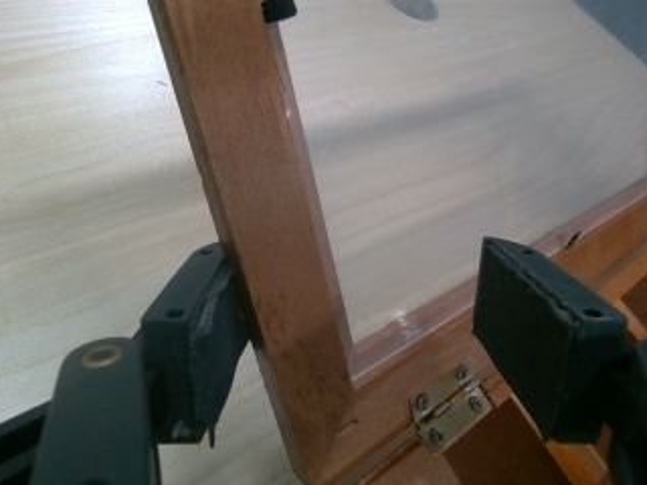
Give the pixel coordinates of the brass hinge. (x=449, y=399)
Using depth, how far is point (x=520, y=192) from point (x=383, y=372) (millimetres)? 202 mm.
